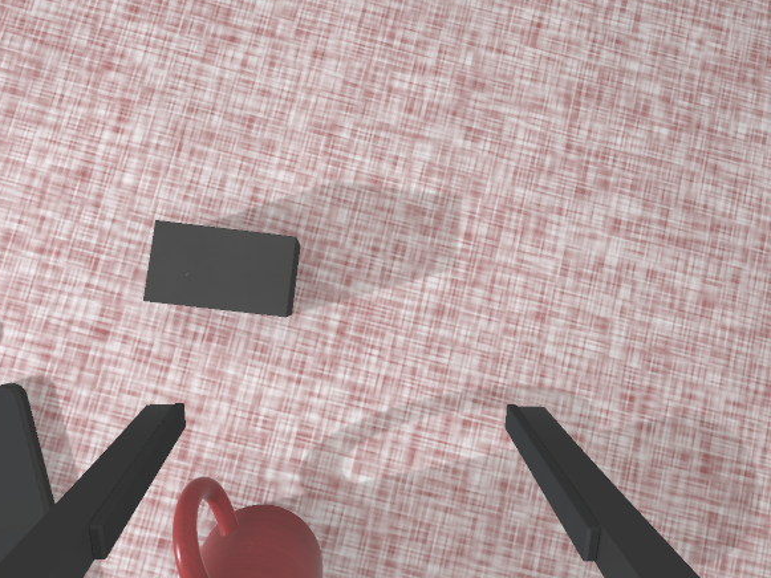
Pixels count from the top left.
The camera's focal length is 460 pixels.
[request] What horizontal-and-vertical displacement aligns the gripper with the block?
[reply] 6.3 cm to the left; 1.1 cm up
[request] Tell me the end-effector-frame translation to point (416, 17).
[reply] 4.5 cm to the right; 15.5 cm up; 21.0 cm forward
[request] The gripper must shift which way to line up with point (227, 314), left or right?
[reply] left
